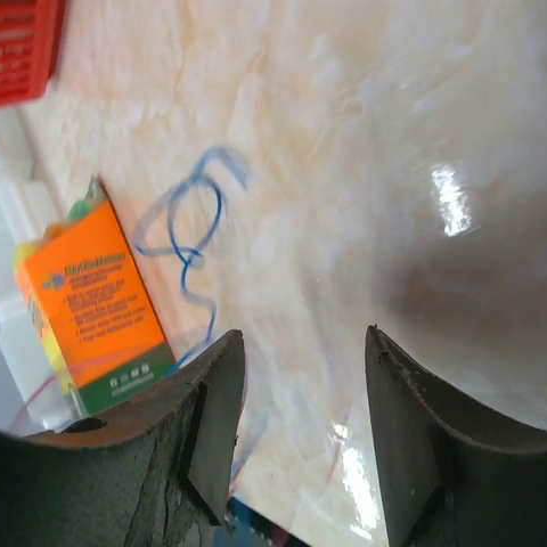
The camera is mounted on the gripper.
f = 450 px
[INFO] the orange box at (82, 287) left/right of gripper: left
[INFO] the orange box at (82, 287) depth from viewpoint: 29.6 cm
